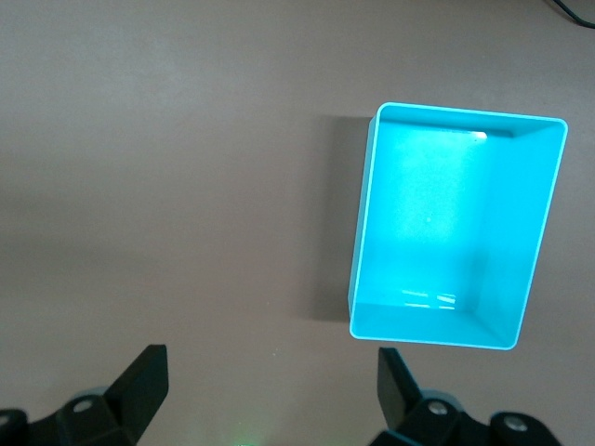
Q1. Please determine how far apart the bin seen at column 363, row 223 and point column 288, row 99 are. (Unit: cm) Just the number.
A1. 21.8

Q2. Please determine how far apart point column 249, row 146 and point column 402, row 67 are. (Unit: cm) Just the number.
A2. 25.4

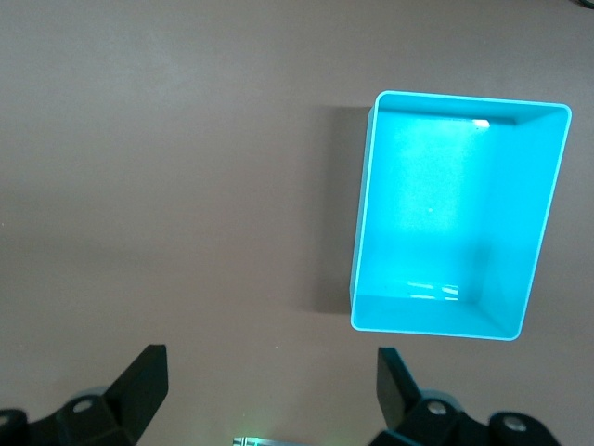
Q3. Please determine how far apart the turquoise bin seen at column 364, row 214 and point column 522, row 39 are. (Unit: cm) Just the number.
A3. 34.5

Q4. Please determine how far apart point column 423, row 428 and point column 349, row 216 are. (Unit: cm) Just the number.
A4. 48.1

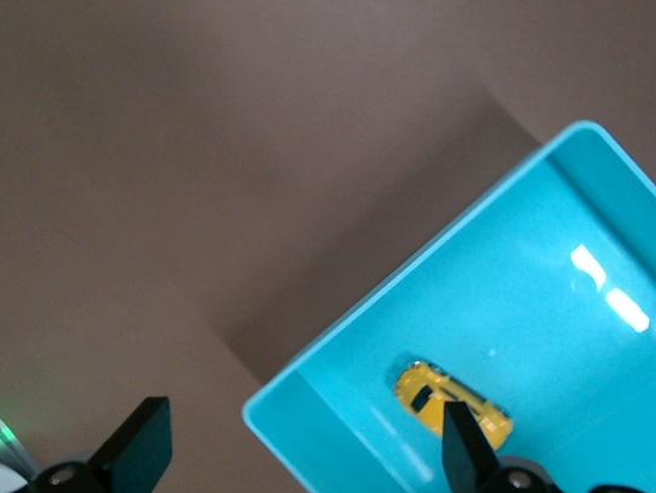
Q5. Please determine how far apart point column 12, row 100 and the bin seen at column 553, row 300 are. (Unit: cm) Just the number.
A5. 53.8

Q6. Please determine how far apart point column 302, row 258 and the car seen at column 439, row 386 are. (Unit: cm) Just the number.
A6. 16.4

